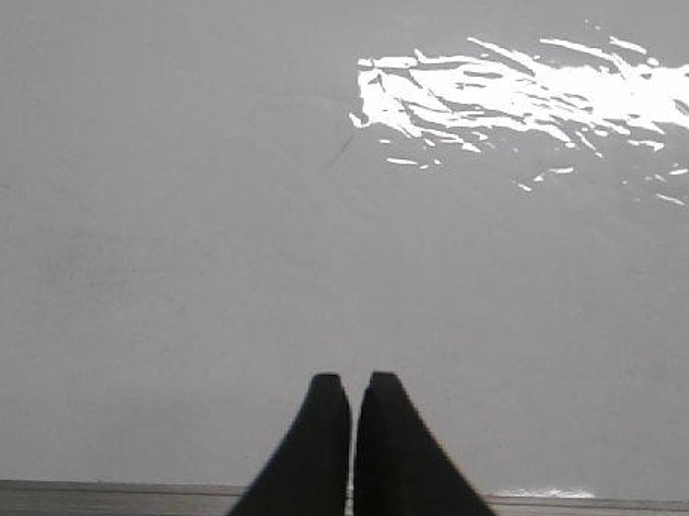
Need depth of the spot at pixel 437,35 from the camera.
0.315m

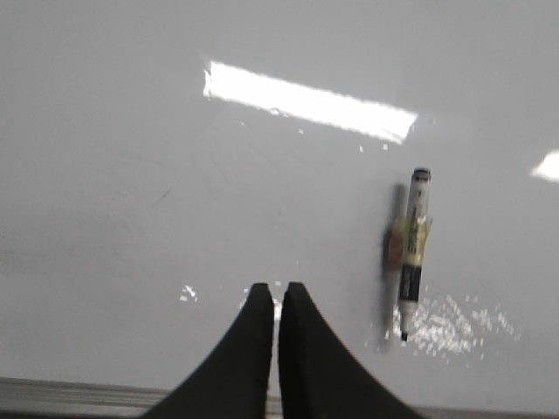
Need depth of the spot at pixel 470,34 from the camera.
0.423m

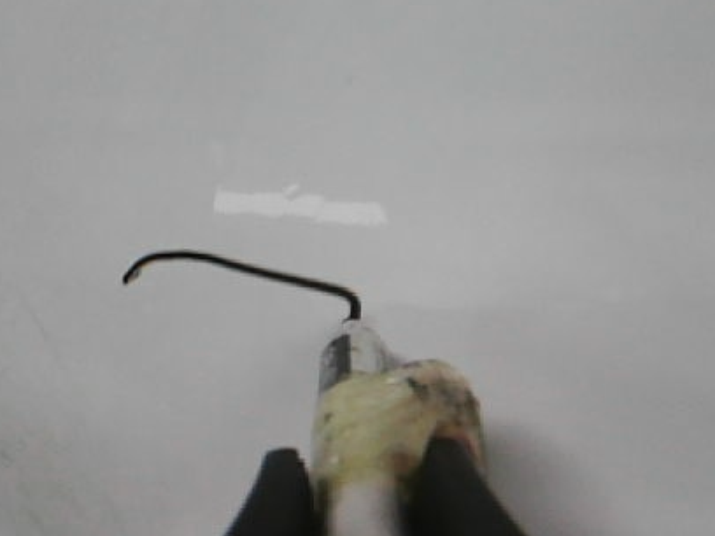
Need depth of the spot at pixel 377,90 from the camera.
0.194m

